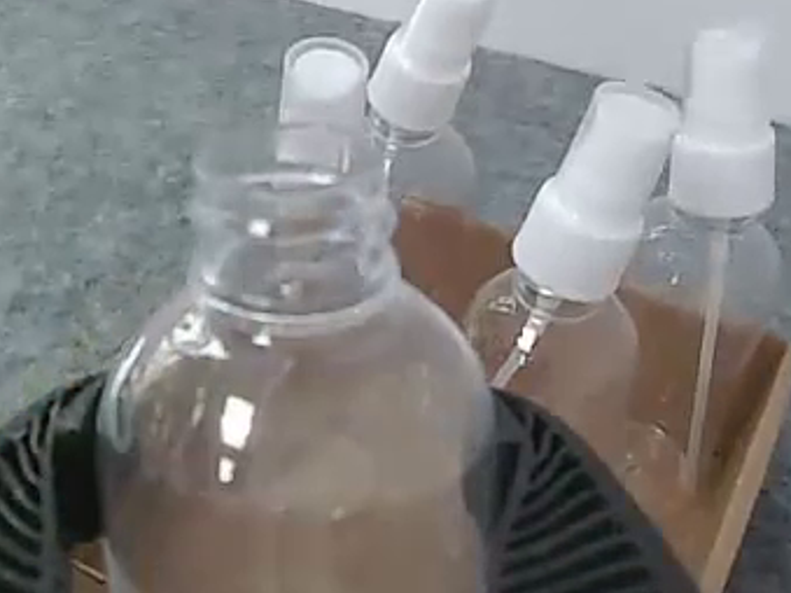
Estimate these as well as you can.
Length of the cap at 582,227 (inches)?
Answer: It's about 1.9 in long.
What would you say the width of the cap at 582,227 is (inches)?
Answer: 0.7 in or so.
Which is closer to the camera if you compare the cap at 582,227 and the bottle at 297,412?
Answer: It's the bottle.
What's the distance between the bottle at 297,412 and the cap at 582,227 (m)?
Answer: About 0.122 m.
